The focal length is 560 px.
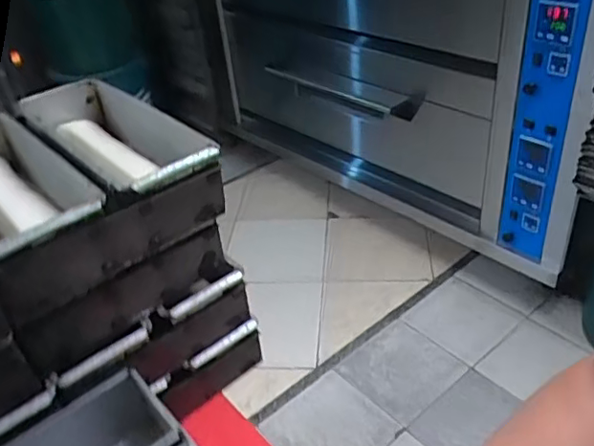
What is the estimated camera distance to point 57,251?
22.95 inches

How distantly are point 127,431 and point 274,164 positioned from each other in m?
2.296

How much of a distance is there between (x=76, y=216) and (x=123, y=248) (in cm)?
8.5

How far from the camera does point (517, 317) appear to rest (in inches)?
74.83

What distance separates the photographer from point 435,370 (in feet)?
5.755

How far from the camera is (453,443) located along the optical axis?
1521 mm

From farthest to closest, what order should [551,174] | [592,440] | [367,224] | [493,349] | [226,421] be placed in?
[367,224] > [493,349] > [551,174] > [226,421] > [592,440]

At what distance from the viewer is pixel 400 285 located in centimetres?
209.1

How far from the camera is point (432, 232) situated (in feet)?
7.029

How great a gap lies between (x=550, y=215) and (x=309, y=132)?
1.262 m

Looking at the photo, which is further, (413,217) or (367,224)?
(367,224)

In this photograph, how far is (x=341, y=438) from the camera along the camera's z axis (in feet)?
5.093

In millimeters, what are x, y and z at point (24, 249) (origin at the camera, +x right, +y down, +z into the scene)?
(-266, 26, 546)

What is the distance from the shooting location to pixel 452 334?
1.873 meters

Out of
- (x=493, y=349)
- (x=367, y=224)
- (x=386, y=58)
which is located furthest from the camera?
(x=367, y=224)

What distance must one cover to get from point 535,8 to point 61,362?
4.380 feet

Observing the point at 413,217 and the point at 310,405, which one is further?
the point at 413,217

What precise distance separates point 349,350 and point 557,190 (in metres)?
0.814

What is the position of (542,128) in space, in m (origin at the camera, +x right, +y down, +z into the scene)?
(0.706, -0.271, 1.609)

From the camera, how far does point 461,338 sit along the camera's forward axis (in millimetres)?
1850

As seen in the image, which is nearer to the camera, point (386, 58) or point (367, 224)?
point (386, 58)

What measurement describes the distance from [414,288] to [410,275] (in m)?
0.142

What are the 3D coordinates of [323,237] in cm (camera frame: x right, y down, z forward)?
(11.8, 6.5, 246.2)
